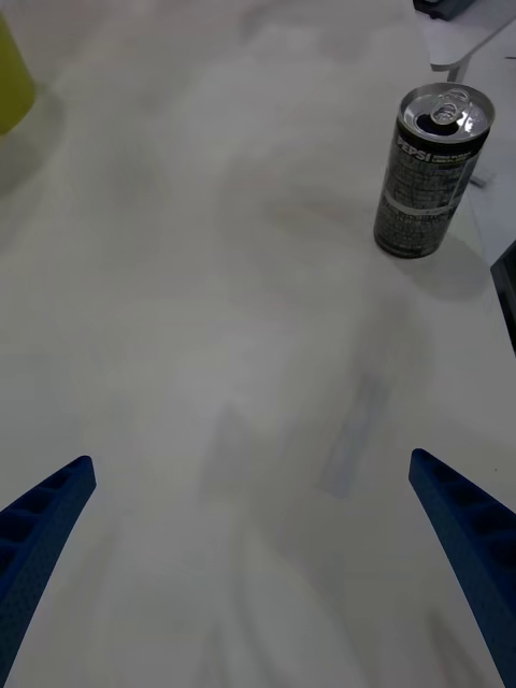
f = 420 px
1. is the dark Pepsi can closer than 4.9 inches to the camera
(Y/N)
(Use "missing" if it's out of view.)
N.
2. Say the depth of the spot at pixel (63, 149). (in inches)
Approximately 16.6 inches.
